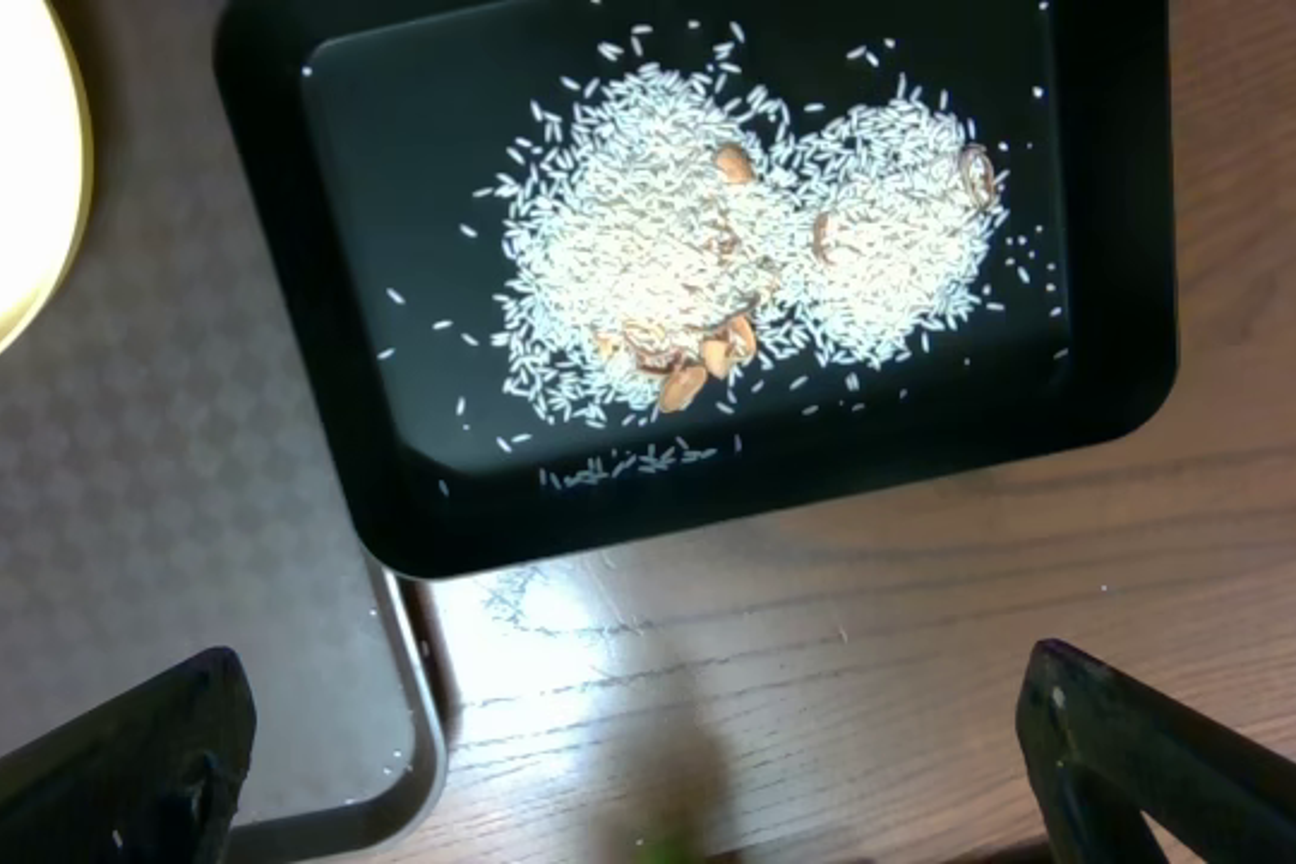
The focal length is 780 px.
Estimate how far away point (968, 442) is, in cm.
27.7
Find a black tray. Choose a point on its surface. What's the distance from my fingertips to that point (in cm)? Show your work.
Where the fingertips would meet: pixel (617, 714), depth: about 9.5 cm
Black tray: pixel (378, 94), depth: about 25.7 cm
Forward = object depth - fingertip depth = 25.7 - 9.5 = 16.2 cm
Right of the fingertips: about -8.0 cm
Down from the fingertips: about -14.5 cm
Straight-line distance = sqrt(forward^2 + right^2 + down^2) = sqrt(16.2^2 + (-8.0)^2 + (-14.5)^2) = 23.2 cm
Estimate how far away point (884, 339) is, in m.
0.282
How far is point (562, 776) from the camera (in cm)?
32.5
